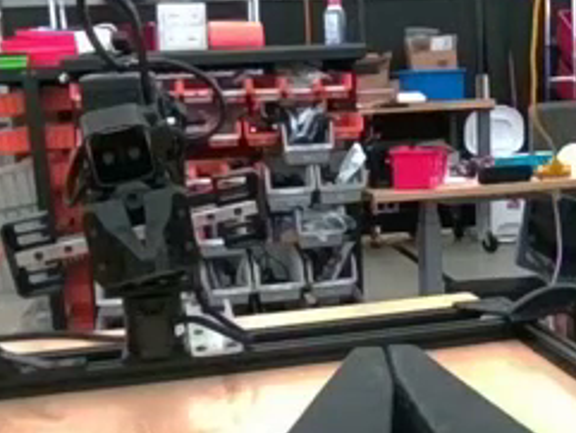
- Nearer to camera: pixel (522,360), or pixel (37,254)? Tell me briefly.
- It looks like pixel (37,254) is nearer.
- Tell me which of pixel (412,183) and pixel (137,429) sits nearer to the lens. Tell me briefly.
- Pretty sure it's pixel (137,429).
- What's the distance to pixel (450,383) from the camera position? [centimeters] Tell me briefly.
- Looks like 8.8 cm.
